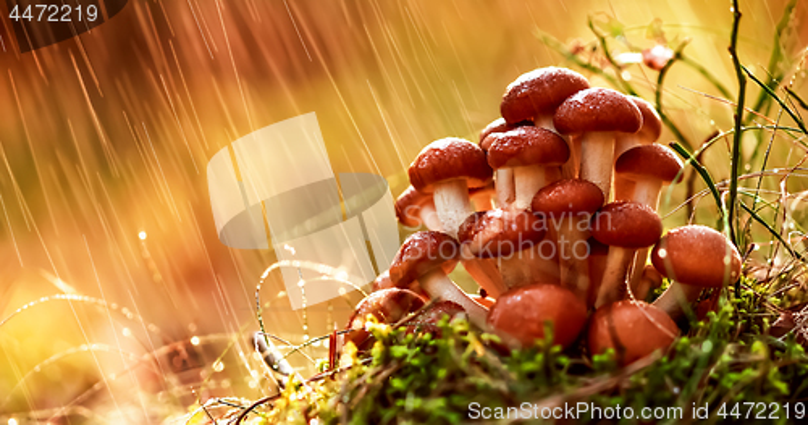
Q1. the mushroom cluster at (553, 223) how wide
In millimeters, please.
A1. That'd be about 114 millimeters.

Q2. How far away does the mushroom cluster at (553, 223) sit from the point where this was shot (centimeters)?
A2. The camera is 19.3 centimeters from the mushroom cluster at (553, 223).

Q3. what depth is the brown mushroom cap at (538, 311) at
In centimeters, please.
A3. Roughly 16.1 centimeters from the viewpoint.

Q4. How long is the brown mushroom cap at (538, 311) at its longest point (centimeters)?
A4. I'd guess 2.8 centimeters.

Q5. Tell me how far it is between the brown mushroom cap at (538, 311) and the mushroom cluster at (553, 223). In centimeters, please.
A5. Close to 4.2 centimeters.

